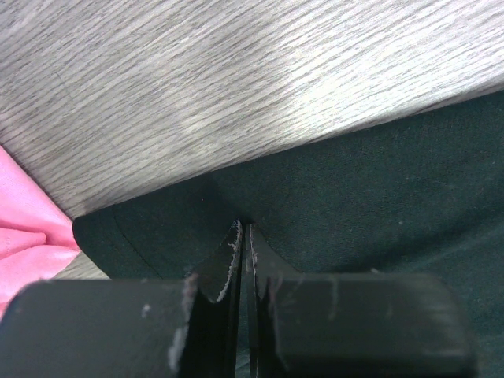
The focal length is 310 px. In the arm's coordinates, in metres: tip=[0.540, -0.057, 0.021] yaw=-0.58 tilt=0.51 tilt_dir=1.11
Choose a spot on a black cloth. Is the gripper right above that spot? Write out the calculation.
Black cloth: at (398, 196)
Going straight down, the gripper lands at: (245, 228)
Offset right in the picture ≈ 0.069 m
Offset up in the picture ≈ 0.019 m
Picture right, in the arm's axes = (cos(yaw), sin(yaw)) = (cos(-0.58), sin(-0.58)) = (0.836, -0.548)
Picture up, in the arm's axes = (-sin(yaw), cos(yaw)) = (0.548, 0.836)
Move = offset right × picture right + offset up × picture up = 0.069 × (0.836, -0.548) + 0.019 × (0.548, 0.836) = (0.068, -0.022) m
Goal = tip + move = (0.540, -0.057) + (0.068, -0.022) = (0.608, -0.079) m
Distance to move = √(0.068² + (-0.022)²) = 0.071 m
Lined up (within 0.02 m)? 0.071 ≥ 0.02, so no
